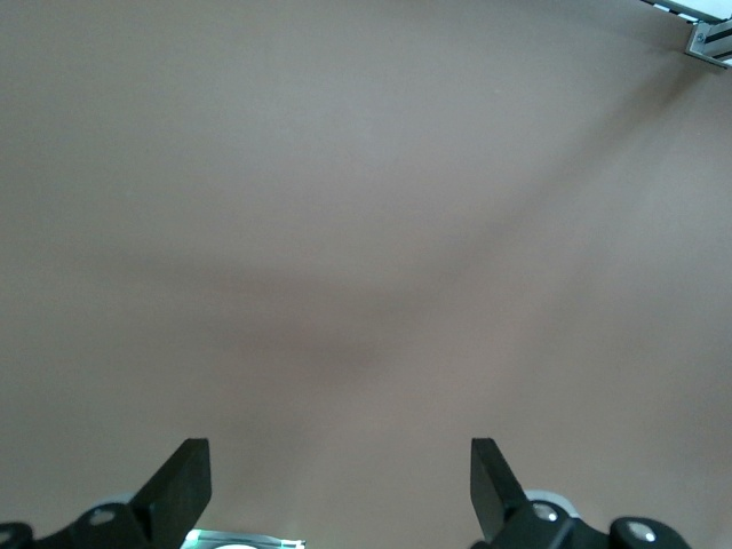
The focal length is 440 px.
What depth would a depth sensor at the camera report for the spot at (177, 129) in mm? 566
What depth would a depth sensor at the camera report for the spot at (328, 199) in mm? 612
What depth would a depth sensor at the camera report for the spot at (655, 485) in mm? 806
What depth would a depth sensor at the camera report for the spot at (222, 254) in mm? 608
What depth would a depth sensor at the camera report for the spot at (508, 454) in mm? 744
What depth would a depth sensor at the camera report for the spot at (182, 424) in mm? 650
